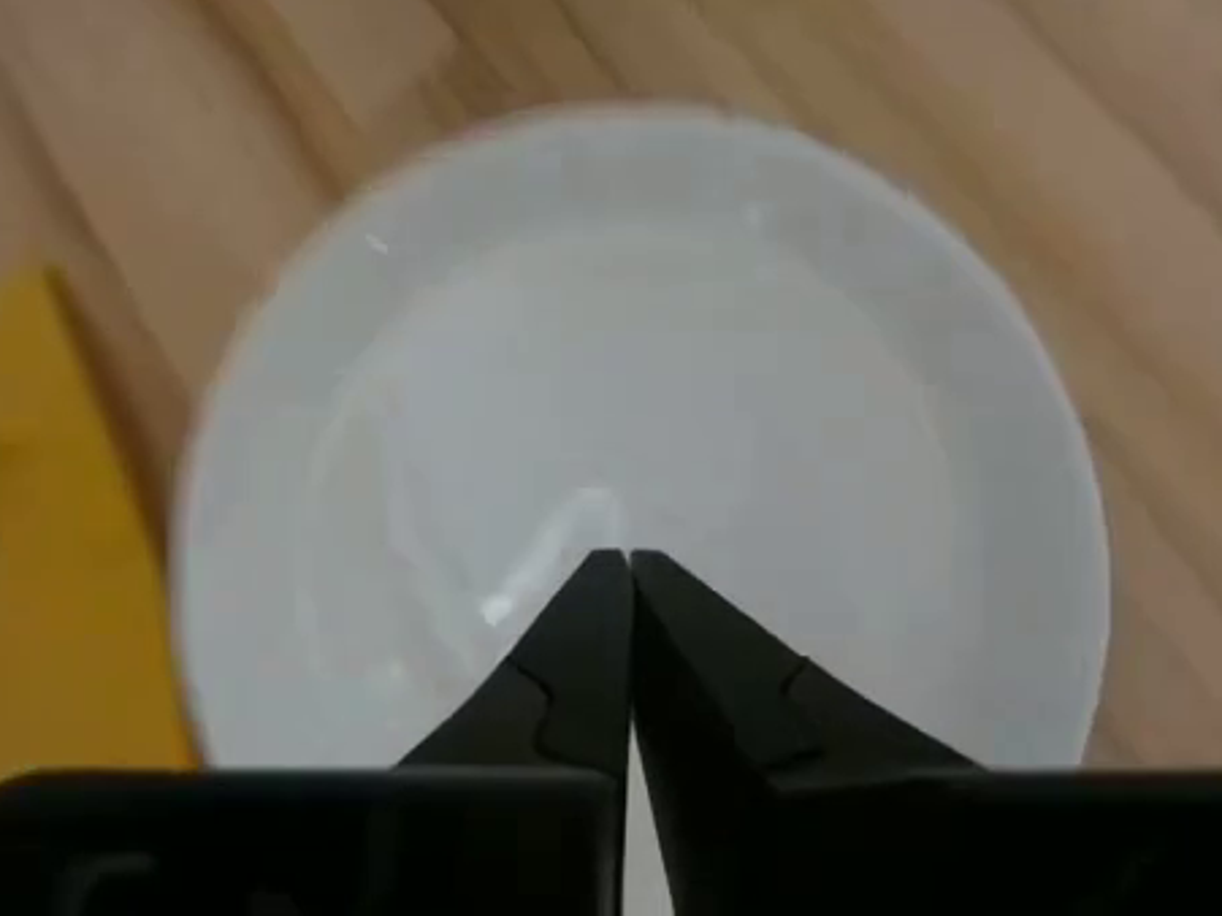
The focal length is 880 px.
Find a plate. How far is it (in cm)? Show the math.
Location: (781, 405)
Edge pixels: (193, 440), (1084, 436)
Span in pixels = sqrt((1084 - 193)^2 + (440 - 436)^2) = 891 px
Real span: about 23.4 cm
Distance = focal length * real span / span in pixels = 880 * 23.4 / 891 = 23.1 cm
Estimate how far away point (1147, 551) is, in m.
0.21
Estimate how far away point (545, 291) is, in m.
0.25
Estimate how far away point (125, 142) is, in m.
0.30
